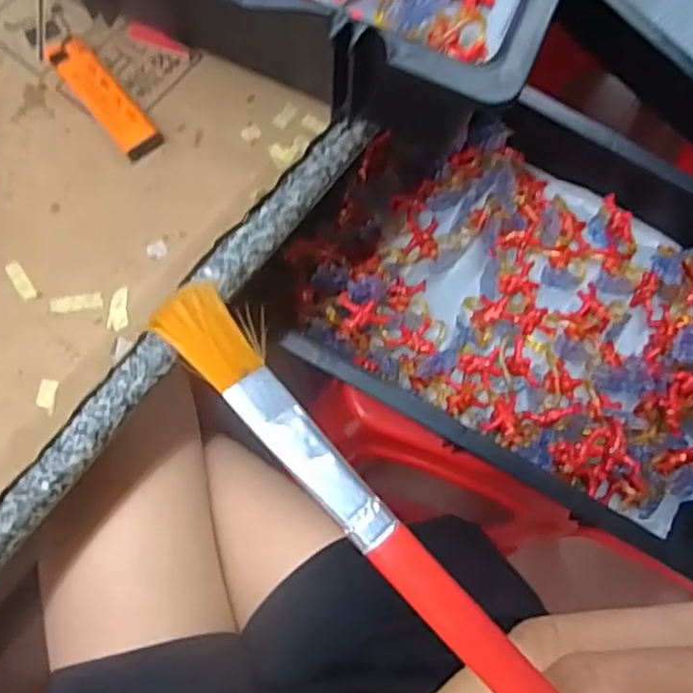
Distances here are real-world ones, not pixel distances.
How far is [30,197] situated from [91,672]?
0.31m

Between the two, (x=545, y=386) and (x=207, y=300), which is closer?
(x=207, y=300)

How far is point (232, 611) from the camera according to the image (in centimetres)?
49.5

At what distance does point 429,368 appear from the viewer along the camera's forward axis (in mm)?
598

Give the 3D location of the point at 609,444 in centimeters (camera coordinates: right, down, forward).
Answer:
(22.2, 8.2, 56.7)

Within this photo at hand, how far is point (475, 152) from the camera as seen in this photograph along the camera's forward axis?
64.0cm

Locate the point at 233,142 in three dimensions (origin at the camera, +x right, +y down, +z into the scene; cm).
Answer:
(-6.4, -11.7, 38.9)

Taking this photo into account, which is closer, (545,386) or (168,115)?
(168,115)

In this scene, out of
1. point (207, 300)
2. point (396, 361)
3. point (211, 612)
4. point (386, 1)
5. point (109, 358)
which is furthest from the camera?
point (396, 361)

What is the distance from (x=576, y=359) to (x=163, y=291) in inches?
15.70

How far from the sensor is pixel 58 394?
0.35m

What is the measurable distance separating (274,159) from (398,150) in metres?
0.28

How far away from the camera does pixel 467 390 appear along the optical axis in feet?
1.97

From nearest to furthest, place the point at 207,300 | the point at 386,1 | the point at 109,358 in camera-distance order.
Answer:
the point at 207,300, the point at 109,358, the point at 386,1

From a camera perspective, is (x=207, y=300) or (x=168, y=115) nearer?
(x=207, y=300)

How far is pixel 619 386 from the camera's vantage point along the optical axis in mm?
612

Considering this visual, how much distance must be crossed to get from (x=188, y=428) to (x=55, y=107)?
25.1 centimetres

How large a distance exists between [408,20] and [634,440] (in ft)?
1.25

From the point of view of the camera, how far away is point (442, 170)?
643 mm

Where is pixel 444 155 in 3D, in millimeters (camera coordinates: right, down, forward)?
(91, -178, 626)

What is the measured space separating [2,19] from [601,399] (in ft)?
1.76

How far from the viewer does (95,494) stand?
517 millimetres

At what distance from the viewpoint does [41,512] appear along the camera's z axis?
13.95 inches
